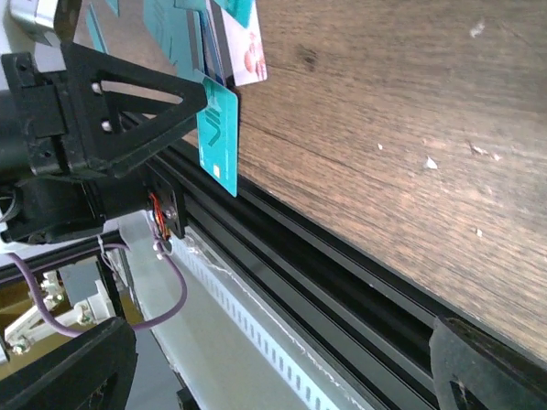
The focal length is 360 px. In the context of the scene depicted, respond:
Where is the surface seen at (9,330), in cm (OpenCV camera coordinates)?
(-86.1, 41.1, 115.9)

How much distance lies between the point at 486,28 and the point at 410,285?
11.1 cm

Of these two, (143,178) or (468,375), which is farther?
(143,178)

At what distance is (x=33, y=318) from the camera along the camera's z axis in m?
1.202

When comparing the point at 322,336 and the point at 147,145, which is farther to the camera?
the point at 322,336

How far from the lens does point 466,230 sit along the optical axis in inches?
5.27

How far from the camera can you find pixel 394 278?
0.176 metres

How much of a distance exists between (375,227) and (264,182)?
9.3 centimetres

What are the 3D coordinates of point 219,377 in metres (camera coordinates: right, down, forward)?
(-0.075, 0.240, 0.492)

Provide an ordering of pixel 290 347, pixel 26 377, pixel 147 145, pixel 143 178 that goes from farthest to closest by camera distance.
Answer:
pixel 143 178 > pixel 290 347 > pixel 147 145 > pixel 26 377

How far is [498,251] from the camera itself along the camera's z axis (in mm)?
126

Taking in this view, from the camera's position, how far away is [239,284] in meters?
0.315

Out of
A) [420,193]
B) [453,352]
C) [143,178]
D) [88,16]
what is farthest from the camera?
[88,16]

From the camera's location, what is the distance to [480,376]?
72 millimetres

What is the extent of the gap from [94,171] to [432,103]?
183 mm

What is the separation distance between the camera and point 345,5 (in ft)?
0.483

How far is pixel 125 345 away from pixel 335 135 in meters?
0.129

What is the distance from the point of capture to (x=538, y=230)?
4.48 inches

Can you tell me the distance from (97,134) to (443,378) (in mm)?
193

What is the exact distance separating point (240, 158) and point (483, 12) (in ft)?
0.576

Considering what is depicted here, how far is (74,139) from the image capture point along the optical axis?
0.190 m

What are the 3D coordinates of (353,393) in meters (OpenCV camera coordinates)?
(0.051, 0.121, 0.225)

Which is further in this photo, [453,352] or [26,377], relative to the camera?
[453,352]
